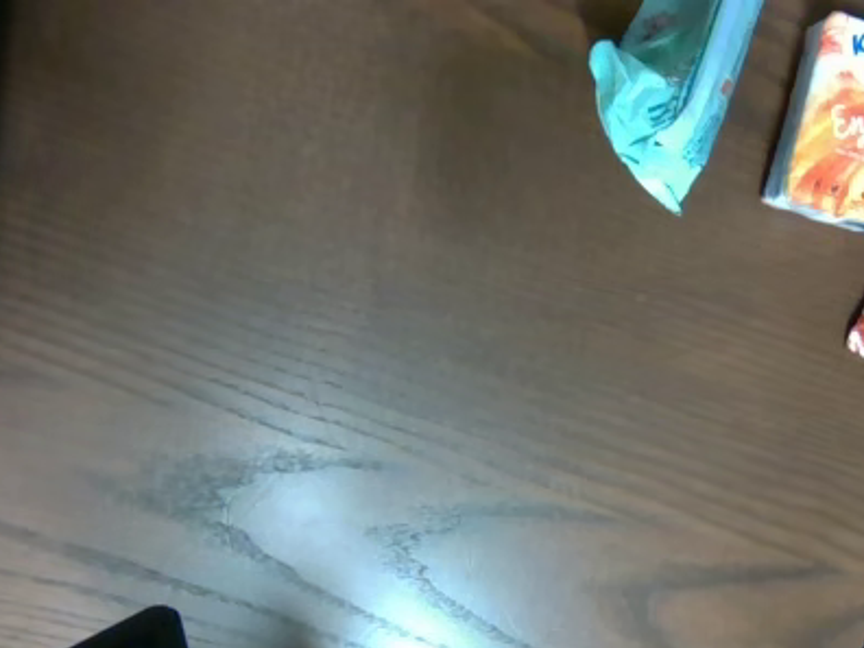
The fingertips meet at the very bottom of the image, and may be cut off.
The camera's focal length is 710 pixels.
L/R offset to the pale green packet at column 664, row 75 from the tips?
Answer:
Laterally, the pale green packet at column 664, row 75 lies away from the gripper tips by 5.3 centimetres to the right.
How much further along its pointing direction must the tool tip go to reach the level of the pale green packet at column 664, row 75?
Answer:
Looking down the gripper's axis, the fingertips are behind the pale green packet at column 664, row 75 by 22.0 centimetres.
